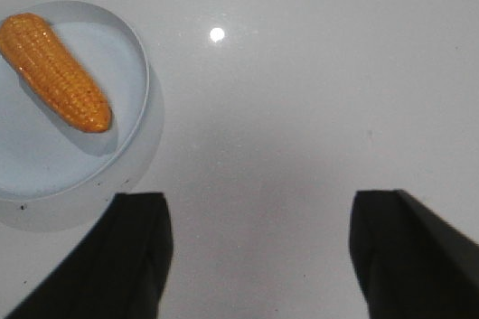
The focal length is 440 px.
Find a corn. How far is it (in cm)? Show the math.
Pixel: (26, 41)
Opposite edges: (7, 19), (103, 131)
Apparent size = √((103 − 7)² + (131 − 19)²) = 148 px
Physical size ≈ 12.8 cm
Depth = focal length × physical size / apparent size = 440 × 12.8 / 148 = 38.1 cm
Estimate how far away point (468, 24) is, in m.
0.383
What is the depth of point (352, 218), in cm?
10.8
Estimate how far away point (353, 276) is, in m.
0.322
